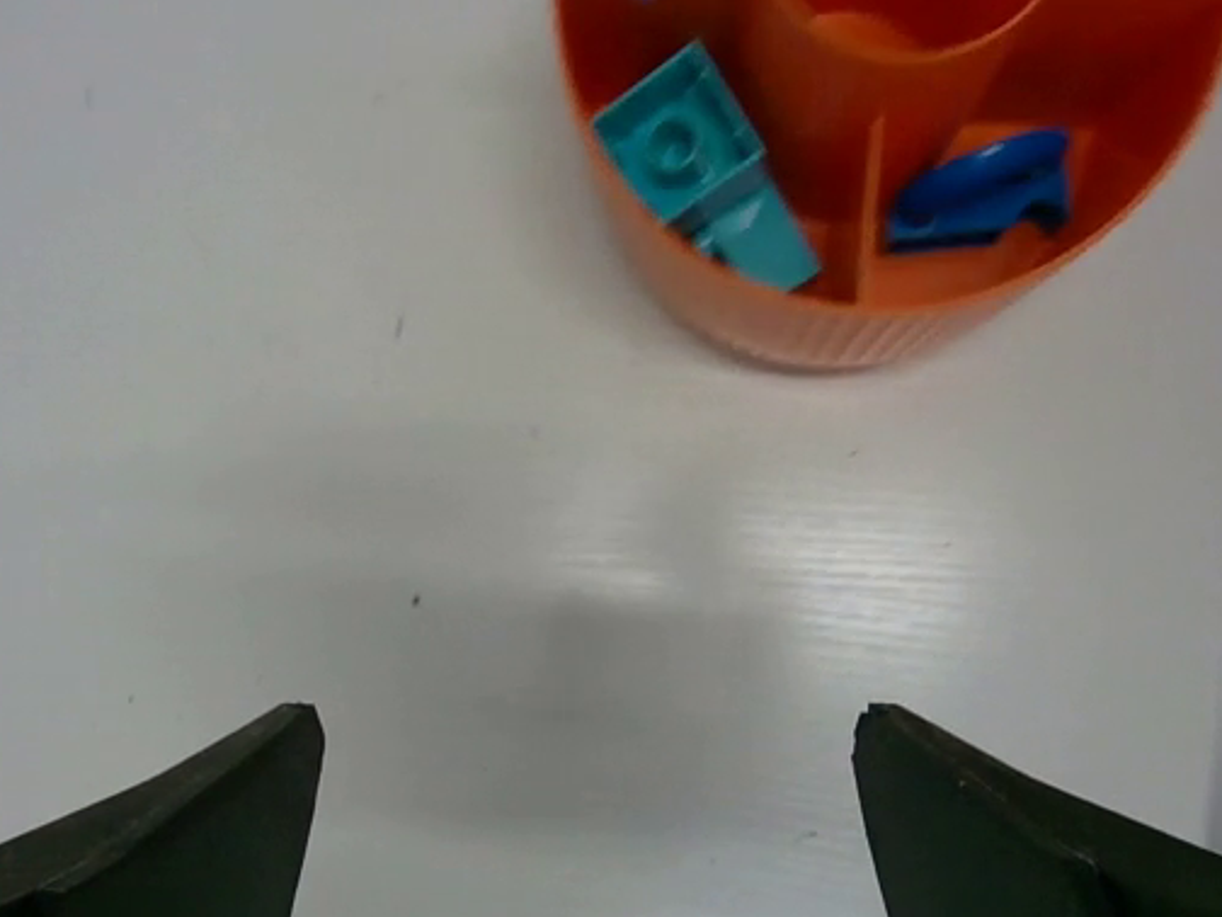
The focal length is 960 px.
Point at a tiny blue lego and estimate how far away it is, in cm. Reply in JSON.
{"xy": [980, 195], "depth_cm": 25.1}
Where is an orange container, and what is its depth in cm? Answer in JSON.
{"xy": [866, 90], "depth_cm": 19.8}
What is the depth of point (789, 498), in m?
0.303
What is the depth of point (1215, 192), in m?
0.289
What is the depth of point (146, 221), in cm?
32.0
